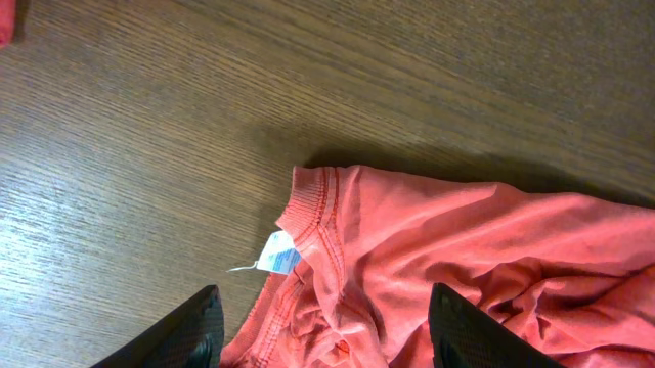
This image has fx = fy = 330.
[request] Is the gap between the gripper fingertips and the fabric at [544, 256] at most 4 in, measured in a straight line?
[reply] No
[request] The white label at [278, 261] to the left of the fingertips?
[reply] Yes
[request] Hey, if I nudge the gripper 2 in forward, are the fingertips going to end up past the white label at [278, 261]?
[reply] No
